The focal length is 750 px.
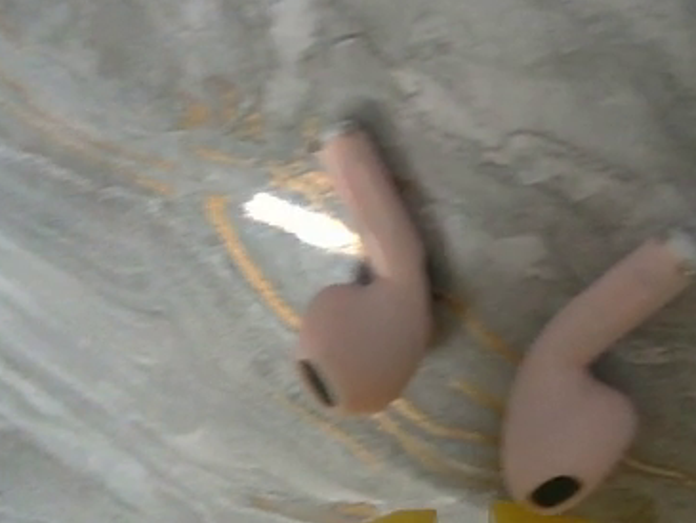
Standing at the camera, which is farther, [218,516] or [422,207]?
[218,516]

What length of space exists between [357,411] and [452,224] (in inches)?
0.92

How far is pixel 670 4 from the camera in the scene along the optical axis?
0.064 metres

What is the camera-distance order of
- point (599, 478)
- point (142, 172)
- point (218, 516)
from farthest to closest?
point (218, 516)
point (142, 172)
point (599, 478)

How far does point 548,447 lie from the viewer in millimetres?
76

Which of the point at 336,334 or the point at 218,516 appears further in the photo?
the point at 218,516

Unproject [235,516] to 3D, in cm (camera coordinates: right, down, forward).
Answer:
(-1.8, 4.1, 12.4)

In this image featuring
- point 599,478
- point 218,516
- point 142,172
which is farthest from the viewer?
point 218,516

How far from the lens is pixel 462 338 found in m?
0.090

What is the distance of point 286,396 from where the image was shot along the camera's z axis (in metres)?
0.108

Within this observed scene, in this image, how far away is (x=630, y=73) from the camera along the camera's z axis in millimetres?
69

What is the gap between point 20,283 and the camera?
0.125 meters

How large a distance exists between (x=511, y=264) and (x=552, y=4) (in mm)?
28

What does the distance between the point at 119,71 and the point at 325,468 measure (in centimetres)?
6.1

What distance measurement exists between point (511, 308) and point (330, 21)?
0.124 feet

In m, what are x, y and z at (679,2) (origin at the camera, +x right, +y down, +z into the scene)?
(0.030, -0.024, 0.064)

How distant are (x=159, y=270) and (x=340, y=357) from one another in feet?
0.127

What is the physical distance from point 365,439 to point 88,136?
55mm

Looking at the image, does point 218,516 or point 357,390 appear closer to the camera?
point 357,390

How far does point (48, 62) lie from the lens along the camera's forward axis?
0.339 feet

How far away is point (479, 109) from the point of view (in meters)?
0.077

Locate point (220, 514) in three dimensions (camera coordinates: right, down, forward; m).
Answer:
(-0.020, 0.041, 0.125)

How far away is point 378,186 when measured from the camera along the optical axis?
85mm
